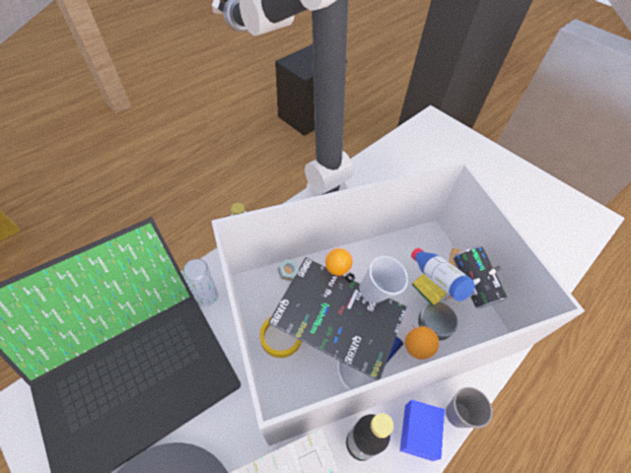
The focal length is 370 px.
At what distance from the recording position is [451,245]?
100.8 cm

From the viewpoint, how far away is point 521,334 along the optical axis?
645 mm

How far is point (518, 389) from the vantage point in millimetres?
1467

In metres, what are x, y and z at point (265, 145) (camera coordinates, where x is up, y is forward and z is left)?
(0.545, 2.222, 0.298)

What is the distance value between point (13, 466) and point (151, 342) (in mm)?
304

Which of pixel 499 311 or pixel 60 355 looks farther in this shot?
pixel 499 311

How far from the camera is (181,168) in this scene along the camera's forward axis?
2.087 m

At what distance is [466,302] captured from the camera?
91.3cm

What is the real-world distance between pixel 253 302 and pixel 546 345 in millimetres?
1355

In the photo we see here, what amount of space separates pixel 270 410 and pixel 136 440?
0.256 m

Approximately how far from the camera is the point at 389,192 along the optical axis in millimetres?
871

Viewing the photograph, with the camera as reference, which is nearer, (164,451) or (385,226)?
(164,451)

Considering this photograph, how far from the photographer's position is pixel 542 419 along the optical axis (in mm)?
1408

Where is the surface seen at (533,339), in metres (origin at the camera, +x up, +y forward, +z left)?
(-0.209, 0.753, -0.442)

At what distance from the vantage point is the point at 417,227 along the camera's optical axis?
1041mm

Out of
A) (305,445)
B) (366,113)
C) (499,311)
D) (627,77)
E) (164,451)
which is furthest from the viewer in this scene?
(366,113)

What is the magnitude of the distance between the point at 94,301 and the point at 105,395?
191 mm

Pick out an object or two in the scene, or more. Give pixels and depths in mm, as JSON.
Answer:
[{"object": "can", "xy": [200, 282], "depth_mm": 788}, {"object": "cup", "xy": [385, 278], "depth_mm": 799}, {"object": "bottle", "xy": [444, 274], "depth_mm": 745}, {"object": "book", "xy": [338, 318], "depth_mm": 767}]
